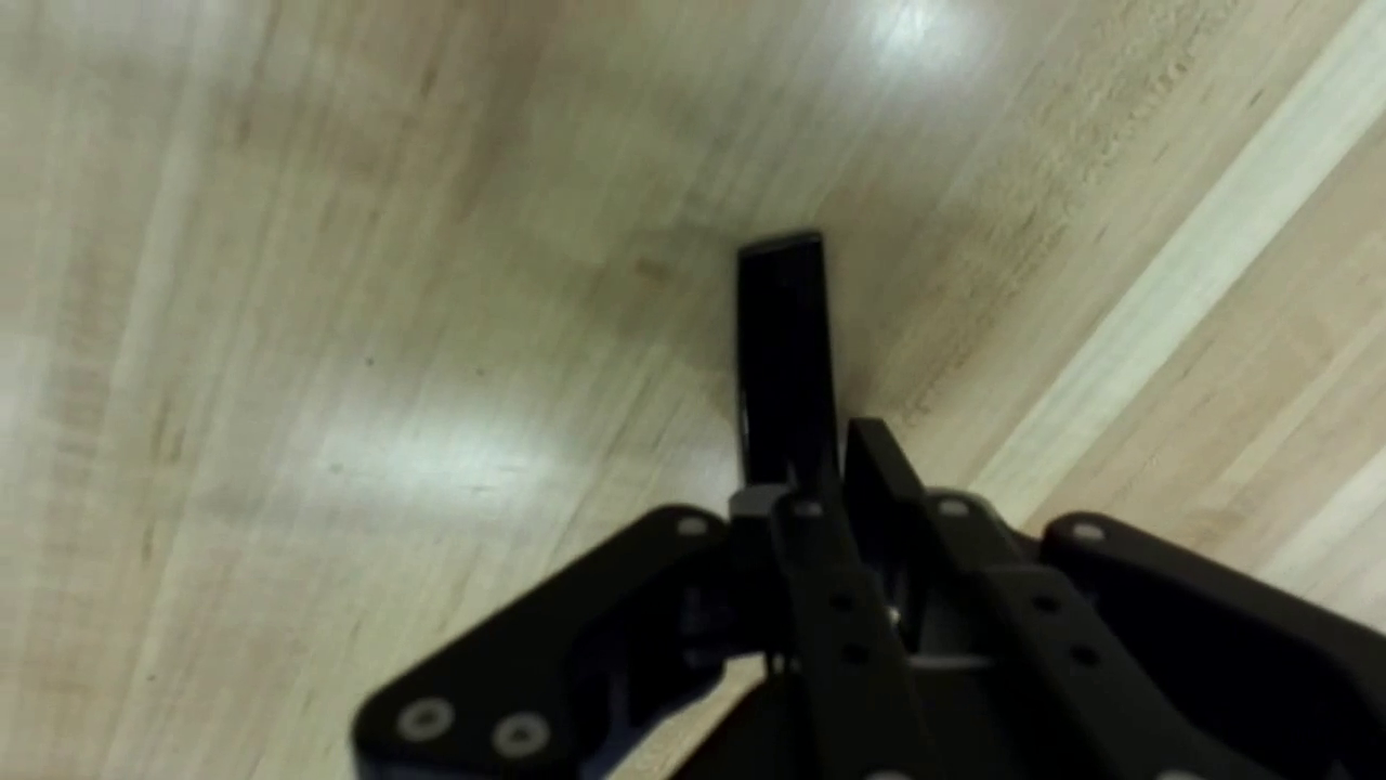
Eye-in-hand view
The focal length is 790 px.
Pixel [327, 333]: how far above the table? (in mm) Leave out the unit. 0
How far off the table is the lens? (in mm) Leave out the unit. 127
